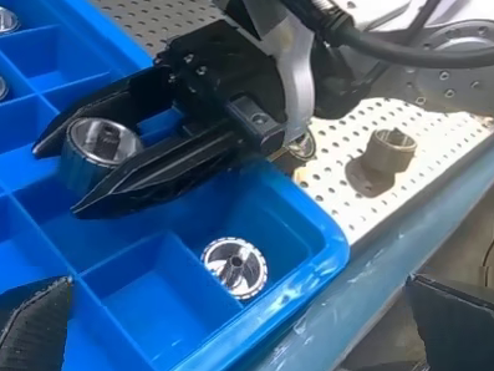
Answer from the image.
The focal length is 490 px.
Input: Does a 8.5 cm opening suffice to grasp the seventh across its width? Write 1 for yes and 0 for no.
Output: 1
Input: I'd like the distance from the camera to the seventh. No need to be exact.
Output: 21 cm or so.
